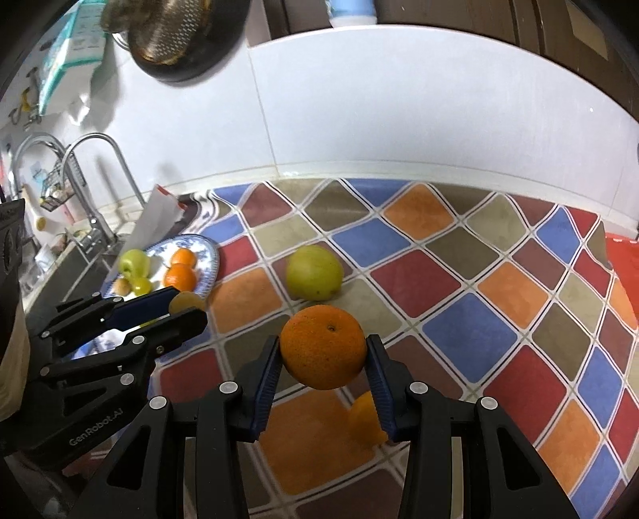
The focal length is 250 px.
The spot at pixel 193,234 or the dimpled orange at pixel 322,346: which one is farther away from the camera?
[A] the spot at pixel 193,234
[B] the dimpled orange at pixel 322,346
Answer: [A]
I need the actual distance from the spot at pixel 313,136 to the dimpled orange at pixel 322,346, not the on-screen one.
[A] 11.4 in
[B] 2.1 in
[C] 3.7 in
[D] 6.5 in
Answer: [A]
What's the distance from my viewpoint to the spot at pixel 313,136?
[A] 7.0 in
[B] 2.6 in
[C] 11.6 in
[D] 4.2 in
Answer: [C]
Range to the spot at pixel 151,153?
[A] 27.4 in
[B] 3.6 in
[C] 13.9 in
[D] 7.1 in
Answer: [C]
